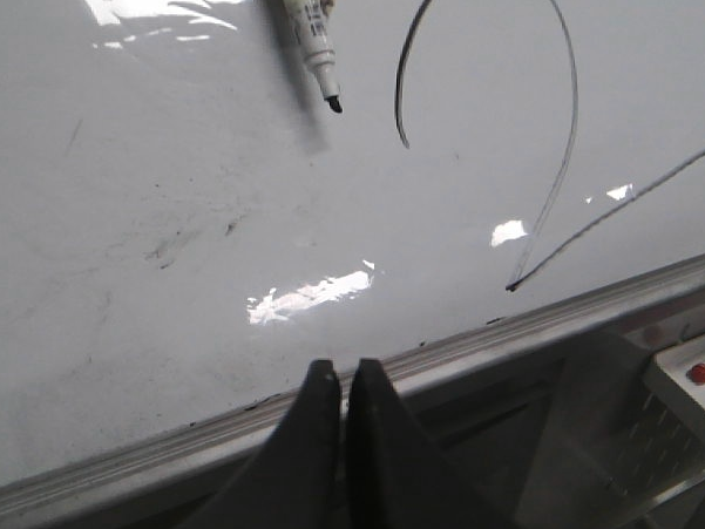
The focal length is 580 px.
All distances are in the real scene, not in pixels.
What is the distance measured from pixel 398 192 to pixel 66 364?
15.6 centimetres

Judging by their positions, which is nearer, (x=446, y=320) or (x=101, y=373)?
(x=101, y=373)

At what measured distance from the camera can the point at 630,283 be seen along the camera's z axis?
32.1cm

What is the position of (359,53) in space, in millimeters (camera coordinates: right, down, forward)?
(3, -100, 269)

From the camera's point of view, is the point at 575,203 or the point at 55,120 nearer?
the point at 55,120

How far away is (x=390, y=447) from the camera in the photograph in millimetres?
82

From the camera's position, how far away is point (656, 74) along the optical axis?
1.120ft

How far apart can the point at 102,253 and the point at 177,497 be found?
9.6 centimetres

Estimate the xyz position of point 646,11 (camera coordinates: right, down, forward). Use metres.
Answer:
(0.175, -0.151, 0.343)

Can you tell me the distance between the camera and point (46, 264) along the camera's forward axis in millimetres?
215

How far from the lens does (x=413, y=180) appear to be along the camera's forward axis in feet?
0.906

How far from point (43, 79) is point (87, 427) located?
13.2cm

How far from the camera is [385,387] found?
10.0 cm

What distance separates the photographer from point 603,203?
0.320 meters

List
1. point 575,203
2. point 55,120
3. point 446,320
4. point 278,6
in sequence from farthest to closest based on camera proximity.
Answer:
point 575,203 → point 446,320 → point 278,6 → point 55,120

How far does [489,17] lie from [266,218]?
0.163 meters

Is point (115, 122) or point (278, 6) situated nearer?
point (115, 122)

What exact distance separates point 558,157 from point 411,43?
101 millimetres

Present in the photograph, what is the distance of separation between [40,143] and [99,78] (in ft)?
0.112

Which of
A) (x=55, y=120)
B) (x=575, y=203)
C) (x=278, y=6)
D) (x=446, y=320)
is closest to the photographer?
(x=55, y=120)

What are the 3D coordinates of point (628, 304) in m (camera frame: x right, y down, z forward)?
(0.147, 0.021, 0.313)

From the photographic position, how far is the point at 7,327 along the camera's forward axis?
21.0cm

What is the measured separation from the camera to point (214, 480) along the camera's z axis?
227 mm
